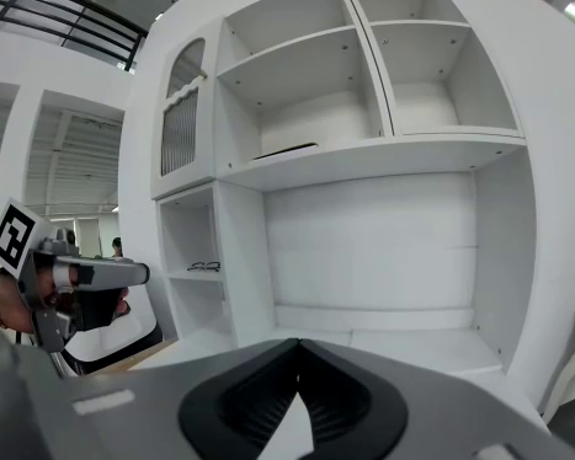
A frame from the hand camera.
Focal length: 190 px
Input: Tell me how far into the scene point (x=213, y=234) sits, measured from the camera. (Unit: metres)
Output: 0.779 m
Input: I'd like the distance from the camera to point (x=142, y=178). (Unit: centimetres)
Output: 105.4 cm
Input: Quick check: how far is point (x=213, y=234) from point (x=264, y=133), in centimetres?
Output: 45.8 cm
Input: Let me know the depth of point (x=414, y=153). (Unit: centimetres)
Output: 33.0 cm
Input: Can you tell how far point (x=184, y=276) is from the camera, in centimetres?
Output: 52.8 cm
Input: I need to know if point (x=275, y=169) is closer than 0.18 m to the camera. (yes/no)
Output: No
